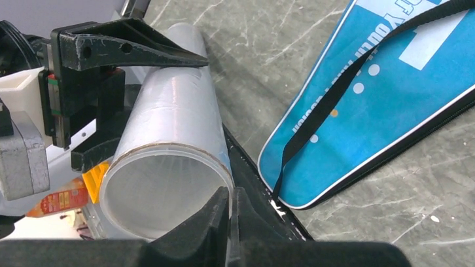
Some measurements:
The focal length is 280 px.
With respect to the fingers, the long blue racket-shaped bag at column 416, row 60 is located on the right.
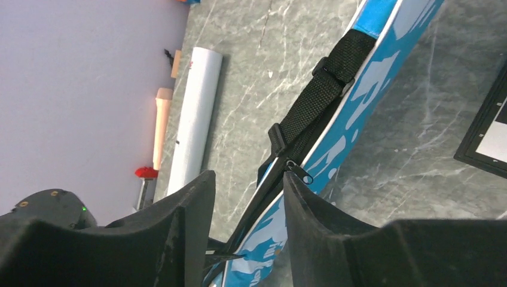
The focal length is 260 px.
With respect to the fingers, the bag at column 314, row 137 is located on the right.
